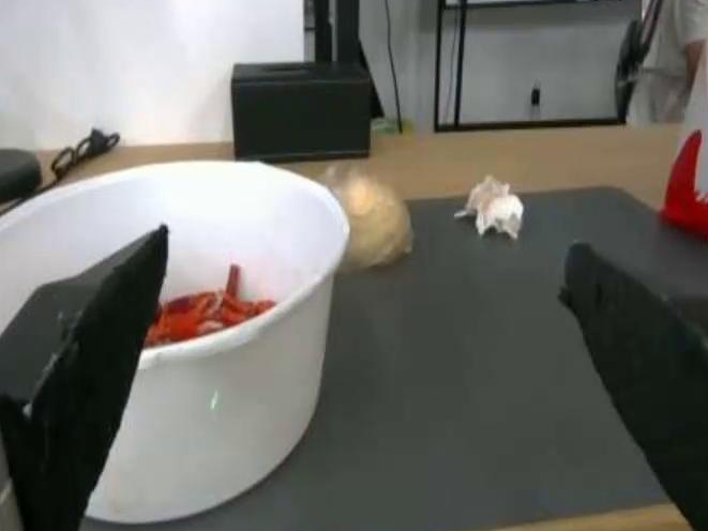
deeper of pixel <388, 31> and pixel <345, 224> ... Pixel <388, 31>.
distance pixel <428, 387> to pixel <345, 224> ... 10.9 cm.
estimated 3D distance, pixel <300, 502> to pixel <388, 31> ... 301.5 cm.
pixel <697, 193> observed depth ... 53.4 cm.
